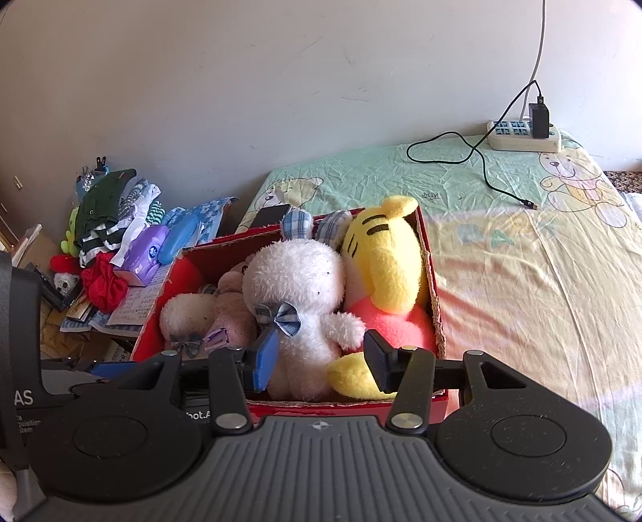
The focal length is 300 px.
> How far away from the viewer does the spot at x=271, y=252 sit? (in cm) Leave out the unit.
21.2
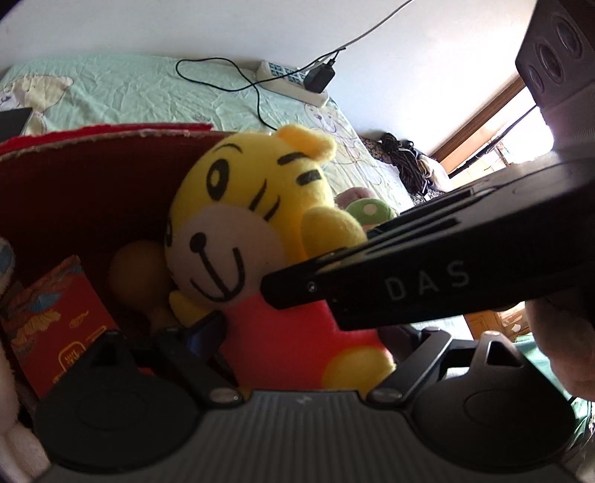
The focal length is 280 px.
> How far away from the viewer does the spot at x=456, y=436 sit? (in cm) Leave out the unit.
4.1
